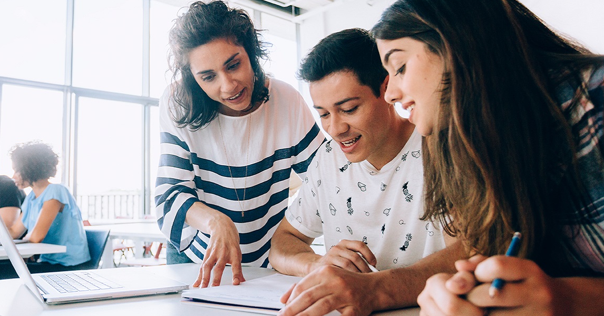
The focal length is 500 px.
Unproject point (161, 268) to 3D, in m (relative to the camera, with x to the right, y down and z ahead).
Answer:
(-0.40, 0.32, 1.42)

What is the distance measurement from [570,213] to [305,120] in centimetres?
105

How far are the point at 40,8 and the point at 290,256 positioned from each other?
16.4 feet

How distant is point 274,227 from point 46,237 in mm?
2177

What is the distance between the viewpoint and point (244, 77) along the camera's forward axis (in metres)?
1.55

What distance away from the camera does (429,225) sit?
129 centimetres

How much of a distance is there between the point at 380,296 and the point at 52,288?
26.4 inches

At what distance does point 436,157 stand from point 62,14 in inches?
212

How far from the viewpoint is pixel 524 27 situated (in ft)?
2.71

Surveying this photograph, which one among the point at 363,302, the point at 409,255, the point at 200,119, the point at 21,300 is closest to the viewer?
the point at 363,302

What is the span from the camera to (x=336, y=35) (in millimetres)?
1471

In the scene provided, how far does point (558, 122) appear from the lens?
2.44ft

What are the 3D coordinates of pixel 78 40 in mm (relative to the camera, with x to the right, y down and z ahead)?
(-2429, -1279, 5379)

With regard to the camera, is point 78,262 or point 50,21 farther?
point 50,21

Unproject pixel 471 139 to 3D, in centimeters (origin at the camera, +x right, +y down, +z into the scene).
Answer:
(26, -3, 77)

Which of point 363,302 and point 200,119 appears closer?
point 363,302

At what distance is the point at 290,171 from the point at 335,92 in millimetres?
393

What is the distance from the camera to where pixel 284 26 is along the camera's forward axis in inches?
296

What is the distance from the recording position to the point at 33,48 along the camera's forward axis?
5.13 m

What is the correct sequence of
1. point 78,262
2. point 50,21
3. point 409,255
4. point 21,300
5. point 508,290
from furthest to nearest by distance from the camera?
point 50,21 → point 78,262 → point 409,255 → point 21,300 → point 508,290

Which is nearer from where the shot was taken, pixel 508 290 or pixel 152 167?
pixel 508 290

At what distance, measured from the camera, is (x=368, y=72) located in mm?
1395

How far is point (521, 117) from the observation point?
0.75 m
